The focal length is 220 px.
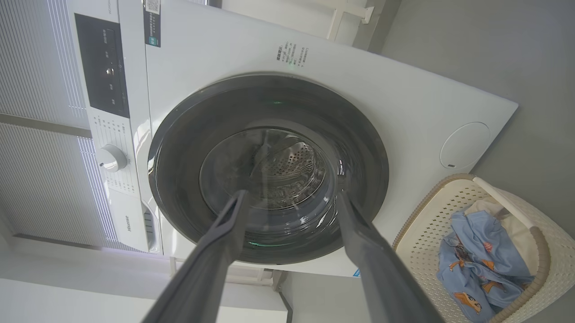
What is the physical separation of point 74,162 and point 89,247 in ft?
3.532

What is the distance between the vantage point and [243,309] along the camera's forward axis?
1.690 m

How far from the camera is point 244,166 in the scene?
0.498 meters

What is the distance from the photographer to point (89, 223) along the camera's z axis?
2.038m

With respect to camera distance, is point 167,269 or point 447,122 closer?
point 447,122

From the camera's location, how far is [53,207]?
6.249 feet

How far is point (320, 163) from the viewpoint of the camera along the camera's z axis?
49.5 centimetres

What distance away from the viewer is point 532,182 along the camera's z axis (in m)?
0.392

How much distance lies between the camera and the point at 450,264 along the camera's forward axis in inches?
15.76

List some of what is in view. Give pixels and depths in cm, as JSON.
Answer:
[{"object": "door", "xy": [270, 168], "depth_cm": 51.2}]

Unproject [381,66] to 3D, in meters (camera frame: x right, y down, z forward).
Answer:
(0.158, -0.190, 0.367)

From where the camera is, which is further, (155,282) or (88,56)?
(155,282)

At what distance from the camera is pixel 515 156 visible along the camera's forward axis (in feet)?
1.407

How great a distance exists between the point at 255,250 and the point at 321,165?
0.285 meters

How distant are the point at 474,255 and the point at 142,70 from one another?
0.659 meters

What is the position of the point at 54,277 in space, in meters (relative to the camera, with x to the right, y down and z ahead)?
(-1.871, 0.792, 1.687)

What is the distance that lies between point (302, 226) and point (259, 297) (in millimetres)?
1701

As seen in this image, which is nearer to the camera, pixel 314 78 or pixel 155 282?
pixel 314 78
